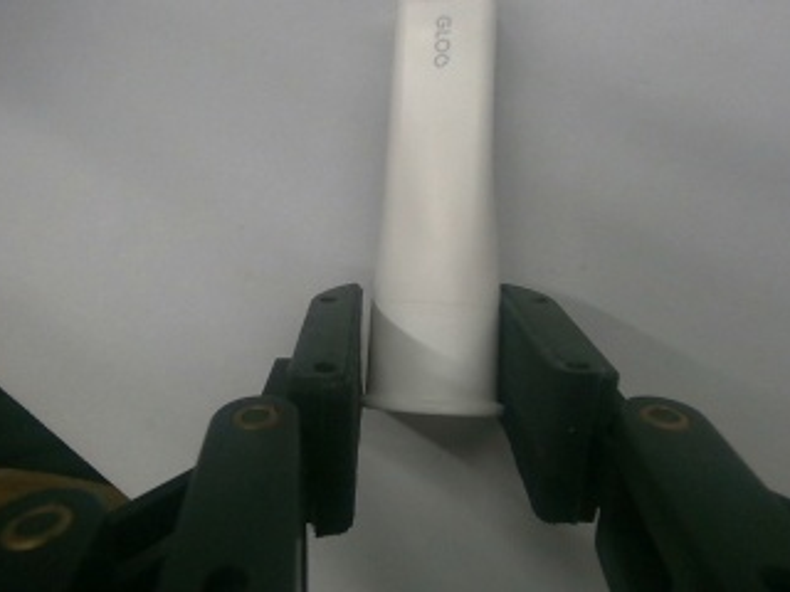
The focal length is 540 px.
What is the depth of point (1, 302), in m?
0.136
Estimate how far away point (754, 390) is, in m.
0.100
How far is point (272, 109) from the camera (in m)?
0.128
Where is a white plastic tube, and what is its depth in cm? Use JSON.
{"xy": [435, 289], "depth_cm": 8.2}
